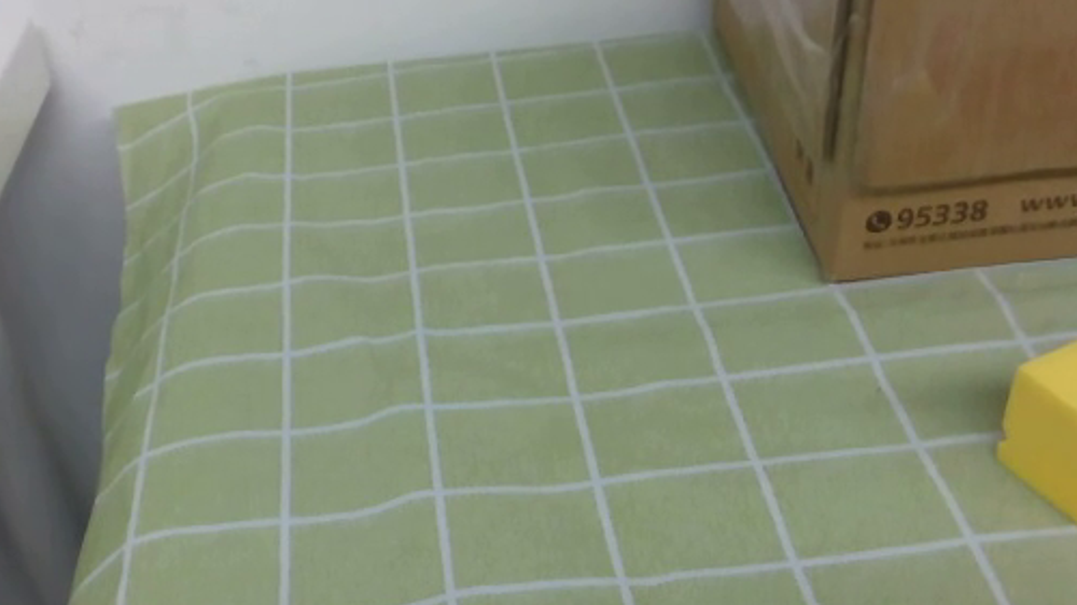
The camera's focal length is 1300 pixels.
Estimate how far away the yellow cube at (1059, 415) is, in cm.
36.9
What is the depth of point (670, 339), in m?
0.449
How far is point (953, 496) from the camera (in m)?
0.382
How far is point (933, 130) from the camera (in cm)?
41.7
